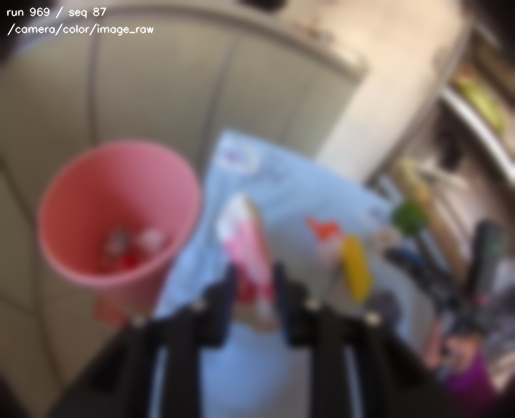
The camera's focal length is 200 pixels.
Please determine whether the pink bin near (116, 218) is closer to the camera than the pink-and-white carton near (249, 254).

No

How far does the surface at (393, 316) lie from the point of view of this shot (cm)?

19.7

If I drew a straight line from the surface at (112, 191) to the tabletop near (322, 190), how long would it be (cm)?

38.6

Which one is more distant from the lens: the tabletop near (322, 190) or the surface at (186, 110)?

surface at (186, 110)

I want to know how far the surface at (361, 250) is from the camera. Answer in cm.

22.1

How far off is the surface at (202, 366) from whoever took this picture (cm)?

13.0

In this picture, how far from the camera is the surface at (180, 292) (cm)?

16.2

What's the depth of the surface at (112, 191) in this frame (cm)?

28.0

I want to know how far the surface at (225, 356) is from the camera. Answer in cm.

14.5

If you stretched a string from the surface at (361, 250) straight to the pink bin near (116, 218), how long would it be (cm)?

41.8

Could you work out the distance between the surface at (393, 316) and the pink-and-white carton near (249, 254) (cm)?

23.5

